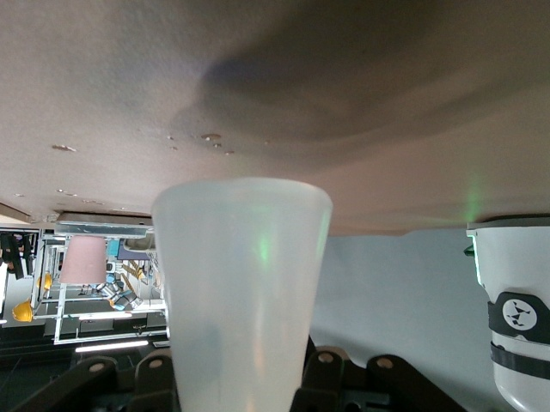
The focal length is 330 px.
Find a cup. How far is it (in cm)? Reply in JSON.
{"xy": [241, 242], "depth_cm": 10.3}
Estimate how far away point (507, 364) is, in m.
0.42
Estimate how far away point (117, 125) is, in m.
0.14
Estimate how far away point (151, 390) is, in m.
0.10
